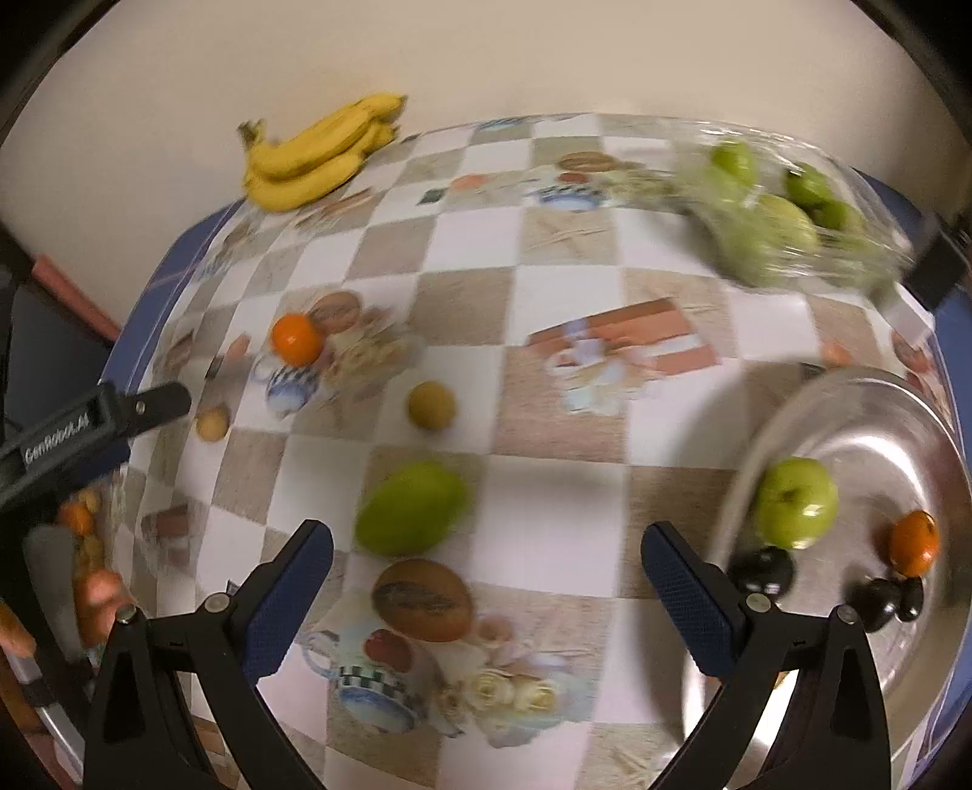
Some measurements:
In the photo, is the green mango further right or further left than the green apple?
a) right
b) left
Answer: b) left
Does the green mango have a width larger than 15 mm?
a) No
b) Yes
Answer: b) Yes
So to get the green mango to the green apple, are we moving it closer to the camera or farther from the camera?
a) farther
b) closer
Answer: b) closer
